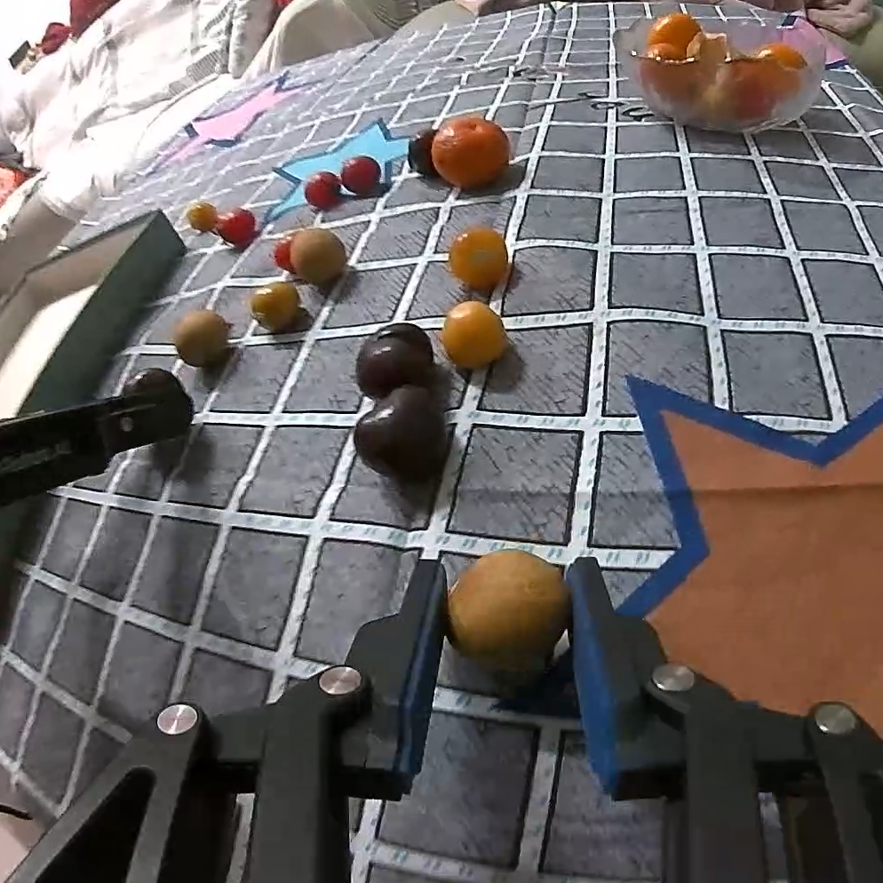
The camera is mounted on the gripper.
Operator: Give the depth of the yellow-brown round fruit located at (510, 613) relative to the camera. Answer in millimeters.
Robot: roughly 101 mm
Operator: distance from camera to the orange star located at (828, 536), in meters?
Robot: roughly 0.13 m
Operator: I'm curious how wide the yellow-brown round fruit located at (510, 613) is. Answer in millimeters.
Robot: roughly 25 mm
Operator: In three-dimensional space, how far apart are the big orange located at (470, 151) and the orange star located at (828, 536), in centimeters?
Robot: roughly 22 cm
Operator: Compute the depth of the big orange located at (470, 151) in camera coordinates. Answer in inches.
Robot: roughly 9 in
